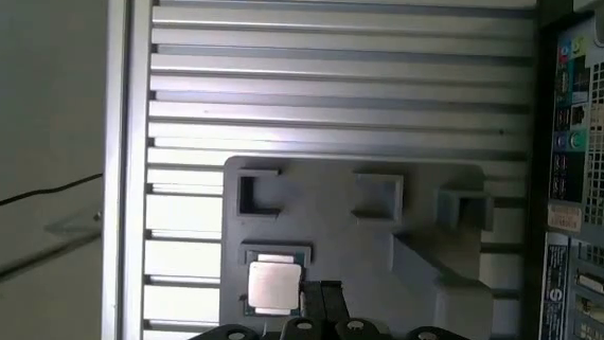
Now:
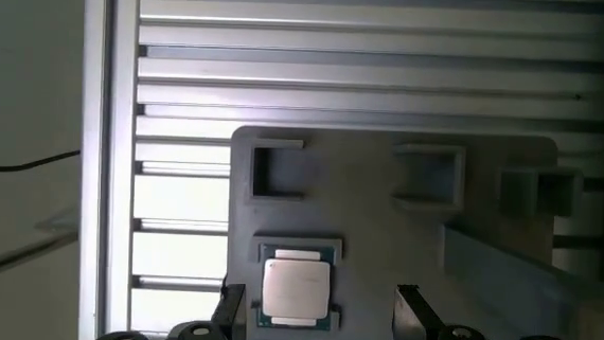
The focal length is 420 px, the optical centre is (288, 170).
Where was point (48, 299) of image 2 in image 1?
[56, 297]
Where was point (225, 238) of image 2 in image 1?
[219, 245]
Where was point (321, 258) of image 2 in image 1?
[294, 262]
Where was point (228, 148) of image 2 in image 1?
[221, 173]
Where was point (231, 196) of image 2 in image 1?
[223, 212]
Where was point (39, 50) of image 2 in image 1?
[49, 63]
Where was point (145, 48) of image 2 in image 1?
[155, 93]
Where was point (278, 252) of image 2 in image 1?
[260, 257]
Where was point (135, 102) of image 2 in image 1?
[146, 136]
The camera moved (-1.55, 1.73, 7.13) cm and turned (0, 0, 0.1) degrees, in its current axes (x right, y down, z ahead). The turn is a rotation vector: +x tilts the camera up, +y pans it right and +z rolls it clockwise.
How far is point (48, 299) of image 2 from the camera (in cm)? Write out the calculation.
Match in image 1: (56, 297)
Lens distortion: small
Corrected for the turn = (56, 297) rotated by (0, 0, -0.1) degrees = (56, 297)
Shift in x = 56 − 48 = 8 px, too small to triangulate
Depth ≈ 114.2 cm
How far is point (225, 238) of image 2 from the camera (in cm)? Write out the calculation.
Match in image 1: (219, 245)
Lens distortion: small
Corrected for the turn = (219, 245) rotated by (0, 0, -0.1) degrees = (219, 245)
Shift in y = 245 − 238 = 7 px, too small to triangulate
Depth ≈ 28.7 cm
